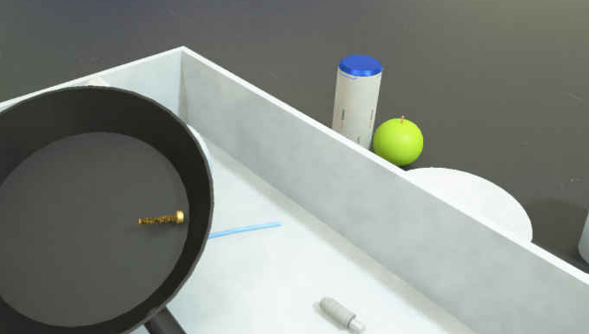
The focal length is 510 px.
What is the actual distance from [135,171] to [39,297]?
0.450 ft

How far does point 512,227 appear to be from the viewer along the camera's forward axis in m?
0.57

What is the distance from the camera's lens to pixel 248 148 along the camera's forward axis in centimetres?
63.3

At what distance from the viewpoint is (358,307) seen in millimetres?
485

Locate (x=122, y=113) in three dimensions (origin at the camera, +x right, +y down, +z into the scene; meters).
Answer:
(-0.165, -0.051, 0.481)

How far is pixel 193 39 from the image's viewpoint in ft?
3.23

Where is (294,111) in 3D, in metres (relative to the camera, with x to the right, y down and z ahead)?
(-0.001, -0.059, 0.544)

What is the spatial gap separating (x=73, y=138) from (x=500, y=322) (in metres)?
0.43

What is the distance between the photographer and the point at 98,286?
431 millimetres

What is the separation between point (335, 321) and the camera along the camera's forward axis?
0.47 m

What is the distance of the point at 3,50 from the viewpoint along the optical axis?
91.9cm

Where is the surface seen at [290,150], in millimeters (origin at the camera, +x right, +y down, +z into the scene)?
(-5, -19, 568)

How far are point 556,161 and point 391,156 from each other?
238 millimetres

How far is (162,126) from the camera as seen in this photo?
0.47 metres

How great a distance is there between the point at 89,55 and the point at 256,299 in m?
0.64

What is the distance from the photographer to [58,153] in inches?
19.00
